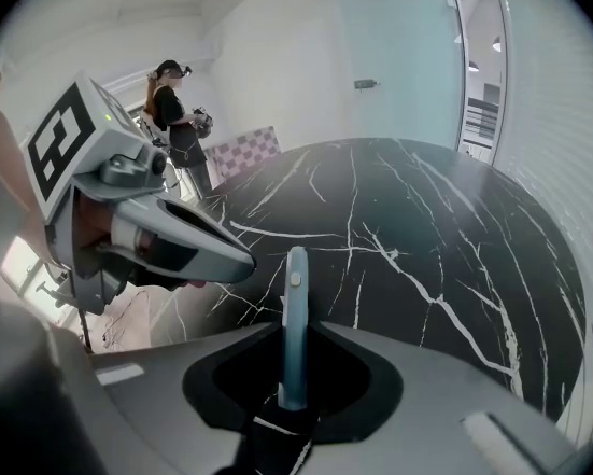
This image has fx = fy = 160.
Prompt: Of pixel (244, 154) and the knife @ (296, 317), which has the smaller depth?
A. pixel (244, 154)
B. the knife @ (296, 317)
Response: B. the knife @ (296, 317)

Prompt: Please report how much more distance separates the camera from pixel (229, 148) than from pixel (337, 201).
A. 97.3 centimeters
B. 46.2 centimeters
Response: A. 97.3 centimeters

Prompt: Pixel (238, 319) or pixel (187, 133): which one is nearer the camera?
A. pixel (187, 133)
B. pixel (238, 319)
Response: B. pixel (238, 319)

Prompt: How far off is pixel (252, 182) from whoever took this picture?
A. 39.2 centimeters
B. 121.6 centimeters
C. 214.3 centimeters
D. 69.0 centimeters
Response: A. 39.2 centimeters

